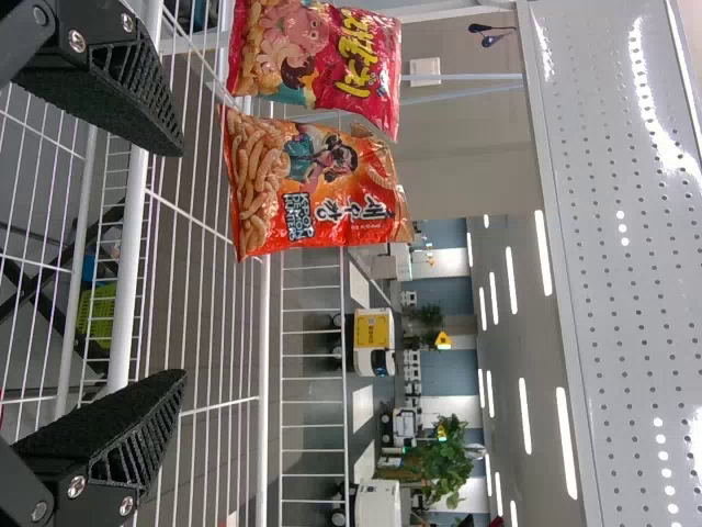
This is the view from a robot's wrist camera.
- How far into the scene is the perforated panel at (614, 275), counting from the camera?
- The distance from the camera to the perforated panel at (614, 275) is 47.9cm.
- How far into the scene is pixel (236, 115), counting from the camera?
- The distance from the camera to pixel (236, 115) is 45.9cm.
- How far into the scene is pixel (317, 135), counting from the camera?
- The distance from the camera to pixel (317, 135) is 46.8cm.
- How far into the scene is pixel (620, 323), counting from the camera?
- The distance from the camera to pixel (620, 323) is 46.7cm.
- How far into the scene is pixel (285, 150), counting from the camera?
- The distance from the camera to pixel (285, 150) is 45.7cm.
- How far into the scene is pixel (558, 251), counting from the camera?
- The distance from the camera to pixel (558, 251) is 48.5cm.
